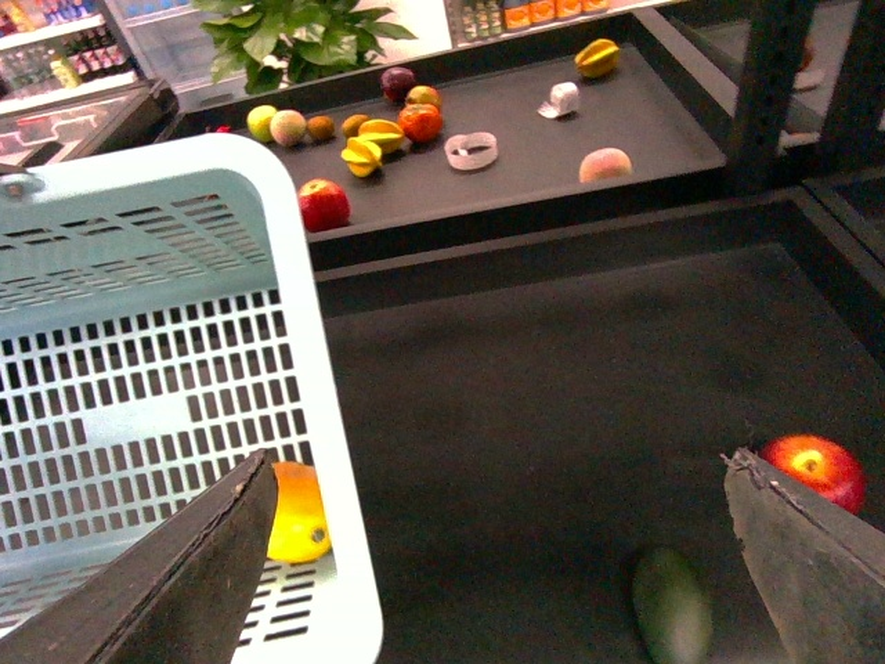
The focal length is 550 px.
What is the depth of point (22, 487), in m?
0.461
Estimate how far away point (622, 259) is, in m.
0.760
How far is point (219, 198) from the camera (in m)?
0.298
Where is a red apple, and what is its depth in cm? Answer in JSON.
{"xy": [815, 468], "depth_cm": 46.0}
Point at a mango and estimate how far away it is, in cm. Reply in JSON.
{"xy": [296, 515], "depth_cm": 36.8}
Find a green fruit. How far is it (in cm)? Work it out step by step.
Position in the image: (674, 603)
Opposite edges: (632, 607), (710, 602)
Size in pixels = sqrt((710 - 632)^2 + (607 - 602)^2) = 78 px
Real size ≈ 5.9 cm
Depth = focal length * real size / size in pixels = 550 * 5.9 / 78 = 41.6 cm
